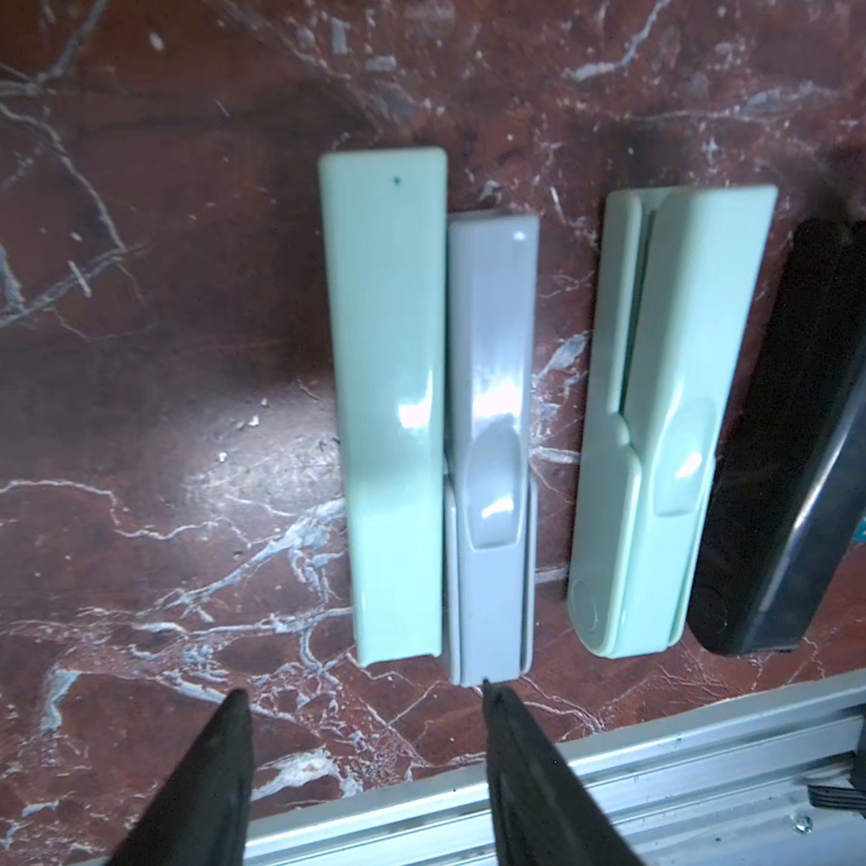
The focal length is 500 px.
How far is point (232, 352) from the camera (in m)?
0.148
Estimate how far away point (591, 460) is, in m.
0.163
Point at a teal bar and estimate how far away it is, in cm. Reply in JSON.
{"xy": [382, 189], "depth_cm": 10.5}
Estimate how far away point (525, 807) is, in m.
0.072
